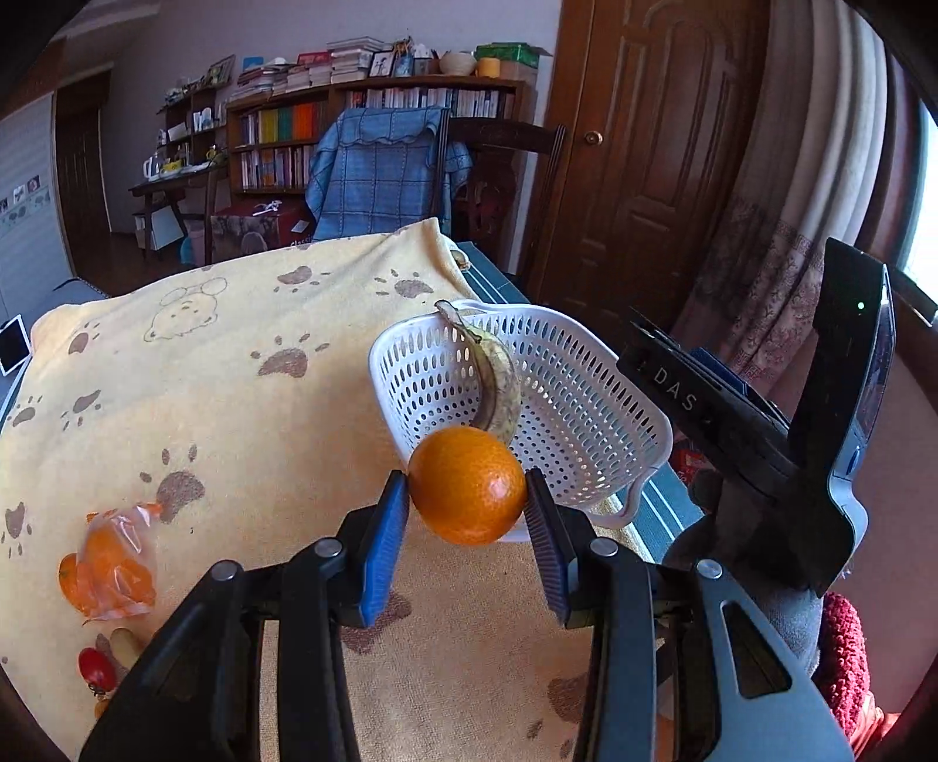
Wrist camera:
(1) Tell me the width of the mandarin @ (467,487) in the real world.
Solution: 3.5 cm
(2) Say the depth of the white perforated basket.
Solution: 25.8 cm
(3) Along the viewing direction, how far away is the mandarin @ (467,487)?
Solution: 10.4 cm
